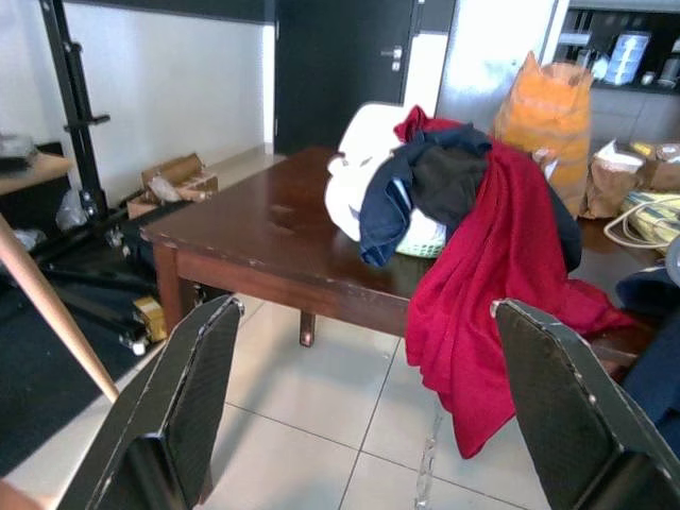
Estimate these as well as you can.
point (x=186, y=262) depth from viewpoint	69 centimetres
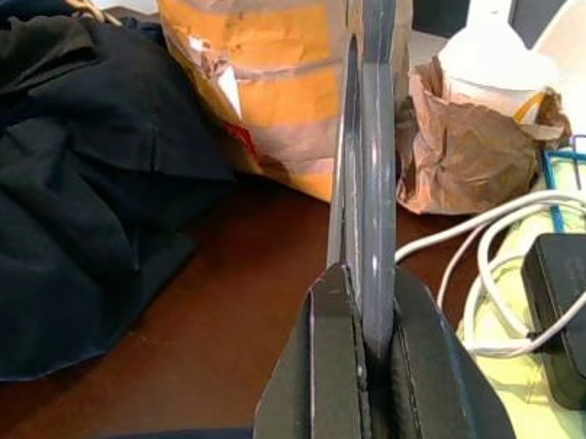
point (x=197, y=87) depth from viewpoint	46 centimetres
